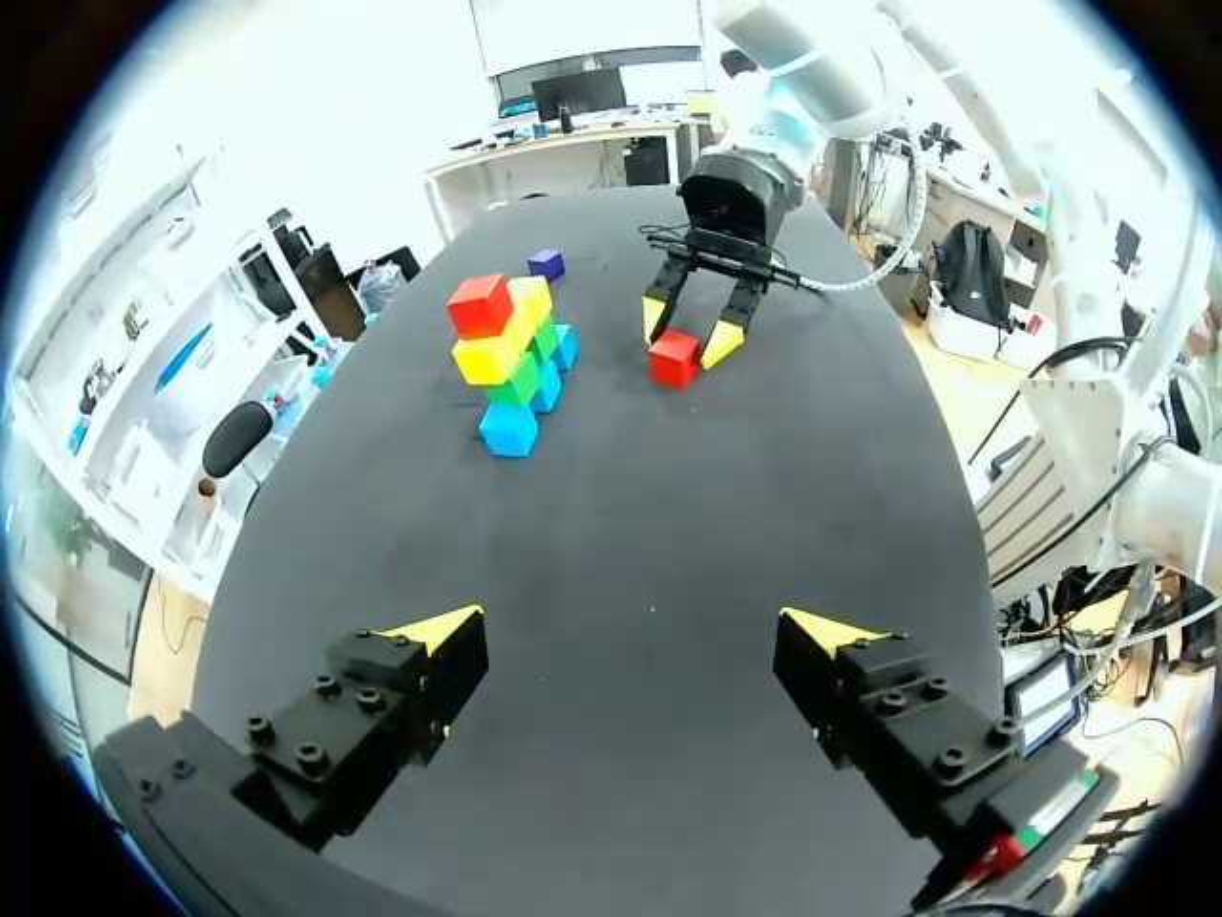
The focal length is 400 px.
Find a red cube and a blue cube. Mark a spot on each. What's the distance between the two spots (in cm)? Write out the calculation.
Red cube: at (673, 354), depth: about 29.6 cm
Blue cube: at (506, 428), depth: about 27.1 cm
Difference across the image: about 13.2 cm
Depth difference = 29.6 - 27.1 = 2.5 cm
Straight-line distance = sqrt(difference across the image^2 + depth difference^2) = sqrt(13.2^2 + 2.5^2) = 13.4 cm
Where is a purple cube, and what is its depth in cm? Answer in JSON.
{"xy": [548, 262], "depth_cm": 42.9}
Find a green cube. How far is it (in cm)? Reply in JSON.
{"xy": [520, 386], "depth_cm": 26.7}
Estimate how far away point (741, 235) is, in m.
0.283
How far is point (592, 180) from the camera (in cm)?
263.9
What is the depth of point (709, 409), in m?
0.299
